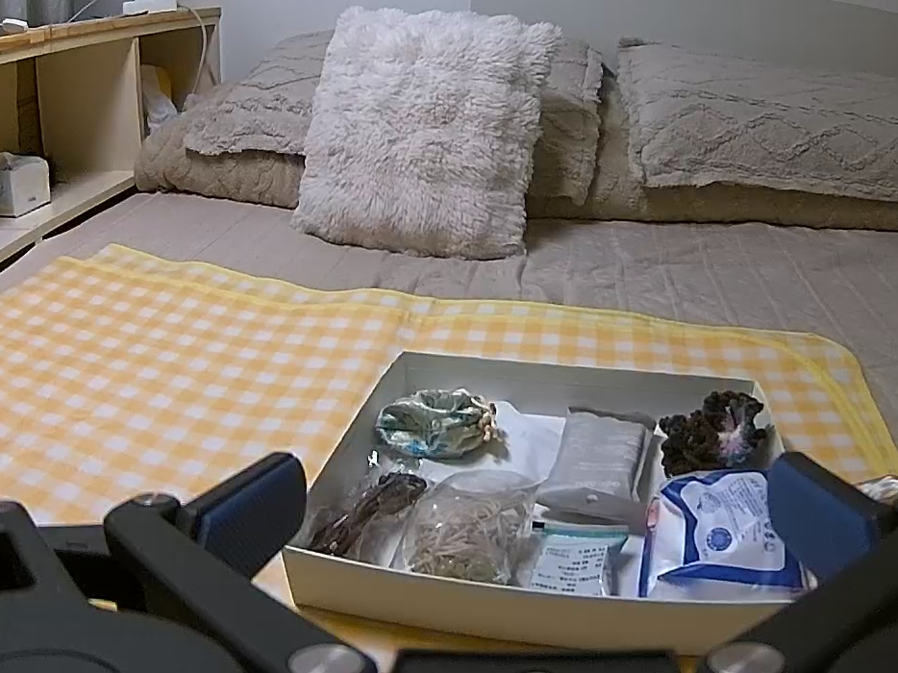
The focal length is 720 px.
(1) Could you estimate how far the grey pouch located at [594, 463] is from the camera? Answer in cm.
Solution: Roughly 52.5 cm.
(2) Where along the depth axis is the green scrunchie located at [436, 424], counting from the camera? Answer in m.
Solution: Roughly 0.533 m.
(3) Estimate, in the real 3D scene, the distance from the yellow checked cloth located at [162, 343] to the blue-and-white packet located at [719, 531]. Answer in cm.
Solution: Roughly 59.2 cm.
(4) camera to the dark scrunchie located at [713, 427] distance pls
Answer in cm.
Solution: Roughly 52.8 cm.
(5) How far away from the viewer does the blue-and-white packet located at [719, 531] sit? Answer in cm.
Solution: Roughly 41.5 cm.
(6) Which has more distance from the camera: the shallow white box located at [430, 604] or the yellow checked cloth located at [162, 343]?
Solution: The yellow checked cloth.
